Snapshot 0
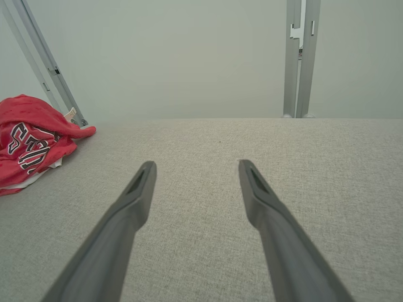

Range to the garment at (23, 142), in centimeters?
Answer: 33.9 cm
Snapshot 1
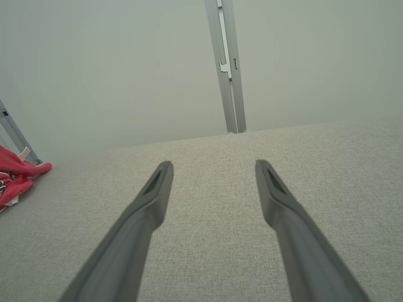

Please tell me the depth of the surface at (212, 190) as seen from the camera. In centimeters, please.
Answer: 31.6 cm
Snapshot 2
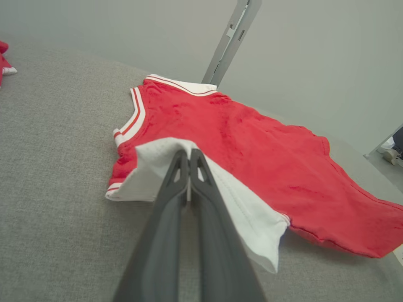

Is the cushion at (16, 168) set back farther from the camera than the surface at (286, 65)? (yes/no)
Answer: no
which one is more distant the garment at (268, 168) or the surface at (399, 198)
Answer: the surface at (399, 198)
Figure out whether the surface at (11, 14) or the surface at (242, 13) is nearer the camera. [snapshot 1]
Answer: the surface at (242, 13)
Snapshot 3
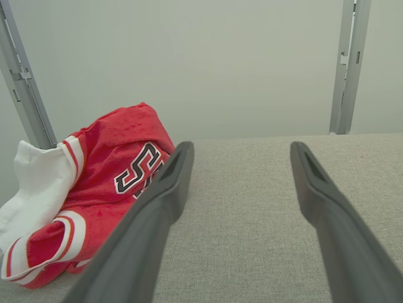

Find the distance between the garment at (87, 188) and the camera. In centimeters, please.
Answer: 29.7 cm
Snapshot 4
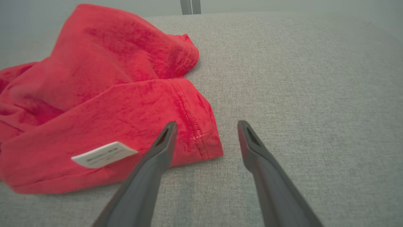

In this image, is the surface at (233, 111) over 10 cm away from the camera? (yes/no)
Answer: yes
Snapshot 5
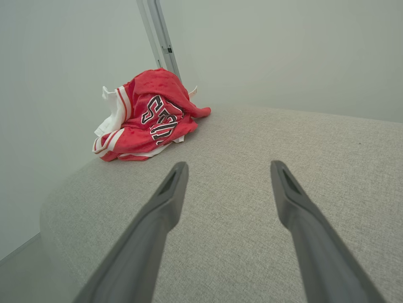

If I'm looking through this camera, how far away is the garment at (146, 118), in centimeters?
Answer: 40.6 cm
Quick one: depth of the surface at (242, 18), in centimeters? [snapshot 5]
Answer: 70.8 cm
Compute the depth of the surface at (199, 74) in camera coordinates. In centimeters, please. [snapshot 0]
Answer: 71.4 cm
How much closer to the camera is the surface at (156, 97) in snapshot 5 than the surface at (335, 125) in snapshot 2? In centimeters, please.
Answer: 71.5 cm
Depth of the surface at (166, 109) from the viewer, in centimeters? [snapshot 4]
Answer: 11.8 cm
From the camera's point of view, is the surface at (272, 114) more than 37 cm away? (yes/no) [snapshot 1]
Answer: yes
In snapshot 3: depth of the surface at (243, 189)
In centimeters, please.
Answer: 34.7 cm
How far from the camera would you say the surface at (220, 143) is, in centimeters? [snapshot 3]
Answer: 49.8 cm
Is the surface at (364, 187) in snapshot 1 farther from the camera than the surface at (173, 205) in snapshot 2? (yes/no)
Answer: yes
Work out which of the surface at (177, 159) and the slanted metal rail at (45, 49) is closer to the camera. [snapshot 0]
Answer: the surface at (177, 159)
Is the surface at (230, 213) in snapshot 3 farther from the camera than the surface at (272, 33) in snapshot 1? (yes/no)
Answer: no
